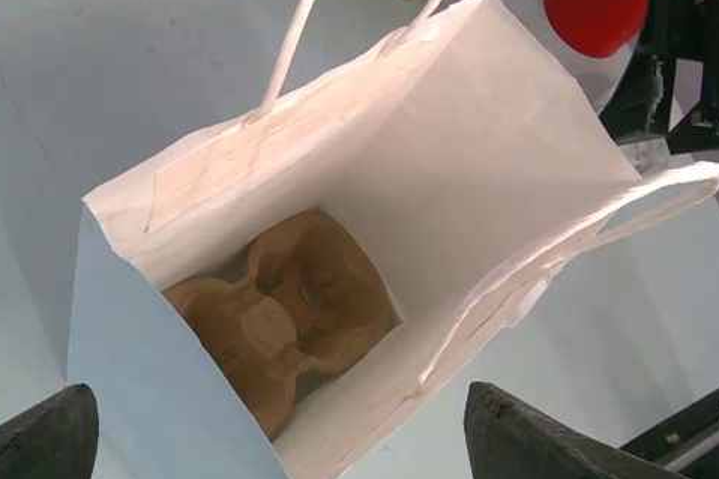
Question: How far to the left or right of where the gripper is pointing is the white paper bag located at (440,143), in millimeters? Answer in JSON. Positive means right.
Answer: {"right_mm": 87}

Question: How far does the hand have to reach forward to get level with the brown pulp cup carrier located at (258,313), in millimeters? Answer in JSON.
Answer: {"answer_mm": 179}

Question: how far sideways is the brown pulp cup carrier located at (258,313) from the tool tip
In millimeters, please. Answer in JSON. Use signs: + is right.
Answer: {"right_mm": -15}

